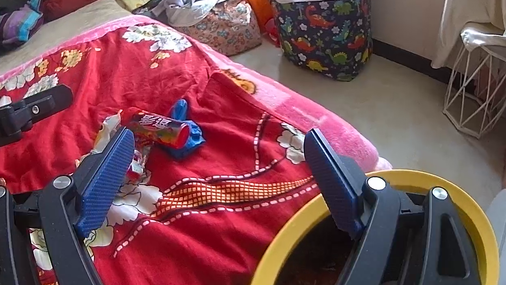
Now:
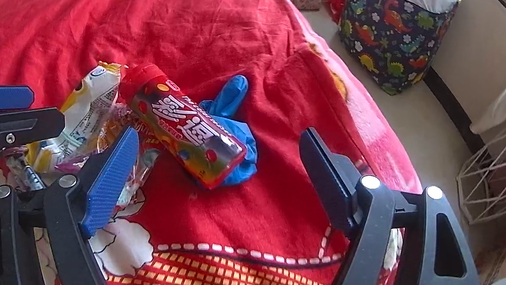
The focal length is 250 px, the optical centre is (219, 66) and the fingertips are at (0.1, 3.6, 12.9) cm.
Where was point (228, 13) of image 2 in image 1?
[167, 72]
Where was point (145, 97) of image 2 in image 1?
[135, 120]
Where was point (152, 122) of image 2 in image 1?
[141, 129]
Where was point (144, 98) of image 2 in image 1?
[134, 121]
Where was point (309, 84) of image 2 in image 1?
[220, 89]
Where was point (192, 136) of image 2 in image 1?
[160, 125]
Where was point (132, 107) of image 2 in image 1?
[130, 127]
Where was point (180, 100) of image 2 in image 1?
[151, 115]
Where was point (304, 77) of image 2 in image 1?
[216, 87]
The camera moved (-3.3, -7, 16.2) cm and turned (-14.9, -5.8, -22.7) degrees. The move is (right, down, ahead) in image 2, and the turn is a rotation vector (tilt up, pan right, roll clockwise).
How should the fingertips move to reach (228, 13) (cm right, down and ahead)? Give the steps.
Match in image 1: (167, 72)
Lens distortion: small
Without the rotation = (167, 72) rotated by (14.9, 5.8, 22.7) degrees = (206, -8)
Disparity in x = 206 - 228 = -22 px
Pixels from centre = 206 - 219 = -13 px
Depth = (focal length * move right - pixels from centre * move ahead) / disparity = (250 * (-3.3) - (-13) * 16.2) / (-22) = (-825 - (-210.6)) / (-22) = -614.4 / (-22) = 27.9 cm
Right of the camera = (x - centre x) * depth / focal length = (228 - 219) * 27.9 / 250 = 1.0 cm
Down from the camera = (y - centre y) * depth / focal length = (13 - 66) * 27.9 / 250 = -5.9 cm
From the fingertips = (right, down, depth) - fingertips = (1.0, -5.9, 27.9) - (0.1, 3.6, 12.9) = (0.9, -9.5, 15.0) cm
Between the fingers? no
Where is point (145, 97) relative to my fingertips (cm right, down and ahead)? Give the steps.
Match in image 1: (135, 120)
Lens distortion: small
Without the rotation = (135, 120) rotated by (14.9, 5.8, 22.7) degrees = (161, 25)
Disparity in y = 25 - 97 = -72 px
Pixels from centre = 25 - 66 = -41 px
Depth = (focal length * move down - pixels from centre * move ahead) / disparity = (250 * (-7) - (-41) * 16.2) / (-72) = (-1750 - (-664.2)) / (-72) = -1085.8 / (-72) = 15.1 cm
Right of the camera = (x - centre x) * depth / focal length = (145 - 219) * 15.1 / 250 = -4.5 cm
Down from the camera = (y - centre y) * depth / focal length = (97 - 66) * 15.1 / 250 = 1.9 cm
From the fingertips = (right, down, depth) - fingertips = (-4.5, 1.9, 15.1) - (0.1, 3.6, 12.9) = (-4.6, -1.7, 2.2) cm
Between the fingers? no
